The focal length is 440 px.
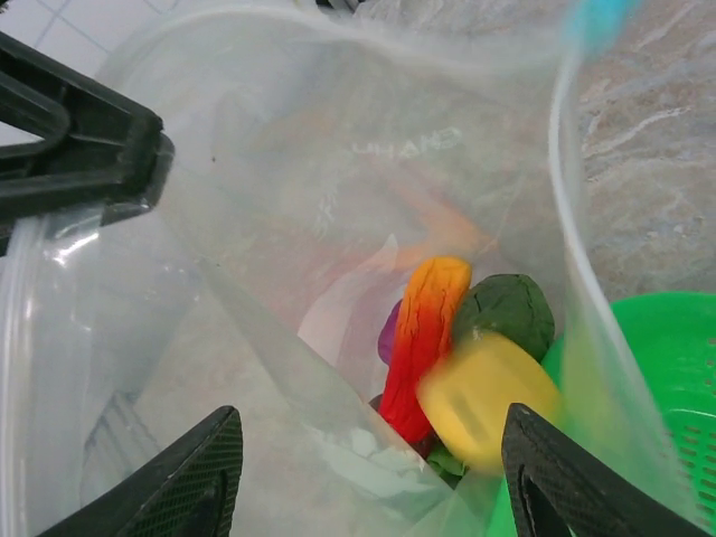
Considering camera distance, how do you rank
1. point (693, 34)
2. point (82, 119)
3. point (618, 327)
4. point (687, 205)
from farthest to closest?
1. point (693, 34)
2. point (687, 205)
3. point (618, 327)
4. point (82, 119)

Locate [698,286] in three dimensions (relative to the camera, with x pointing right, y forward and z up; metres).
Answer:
(0.219, 0.282, -0.012)

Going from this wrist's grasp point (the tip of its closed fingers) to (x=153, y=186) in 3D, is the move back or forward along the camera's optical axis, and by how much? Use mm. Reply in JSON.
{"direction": "back", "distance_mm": 20}

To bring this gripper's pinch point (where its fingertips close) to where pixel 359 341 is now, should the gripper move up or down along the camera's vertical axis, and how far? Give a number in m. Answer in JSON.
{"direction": "down", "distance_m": 0.035}

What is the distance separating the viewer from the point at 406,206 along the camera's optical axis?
0.46m

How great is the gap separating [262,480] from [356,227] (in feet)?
0.89

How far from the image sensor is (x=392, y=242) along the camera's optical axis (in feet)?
1.48

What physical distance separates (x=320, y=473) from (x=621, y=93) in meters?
0.42

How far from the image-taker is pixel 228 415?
0.09 m

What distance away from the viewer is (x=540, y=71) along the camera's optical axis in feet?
1.41

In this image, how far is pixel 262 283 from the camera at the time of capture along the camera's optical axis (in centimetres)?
52.1

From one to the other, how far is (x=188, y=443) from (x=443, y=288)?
0.20 metres

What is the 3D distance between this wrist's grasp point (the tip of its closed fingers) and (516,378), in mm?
112

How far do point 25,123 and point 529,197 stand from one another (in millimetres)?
369

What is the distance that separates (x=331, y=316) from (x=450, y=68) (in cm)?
31.5

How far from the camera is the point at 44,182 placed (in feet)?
0.22

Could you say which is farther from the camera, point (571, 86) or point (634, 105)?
point (571, 86)

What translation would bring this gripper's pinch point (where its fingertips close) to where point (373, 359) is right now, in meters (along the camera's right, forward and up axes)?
(0.008, 0.309, -0.049)

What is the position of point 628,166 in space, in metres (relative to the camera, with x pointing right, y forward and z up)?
(0.209, 0.340, 0.081)

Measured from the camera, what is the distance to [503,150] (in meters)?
0.42

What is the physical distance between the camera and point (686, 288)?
286 millimetres

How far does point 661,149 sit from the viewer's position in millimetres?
330

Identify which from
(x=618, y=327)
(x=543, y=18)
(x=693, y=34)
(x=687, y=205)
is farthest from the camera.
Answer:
(x=543, y=18)

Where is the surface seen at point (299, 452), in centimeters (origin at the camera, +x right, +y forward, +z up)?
(-5.9, 40.6, -17.1)

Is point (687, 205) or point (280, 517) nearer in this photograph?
point (687, 205)

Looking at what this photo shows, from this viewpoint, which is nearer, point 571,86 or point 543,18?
point 571,86

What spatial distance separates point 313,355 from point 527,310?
0.24 metres
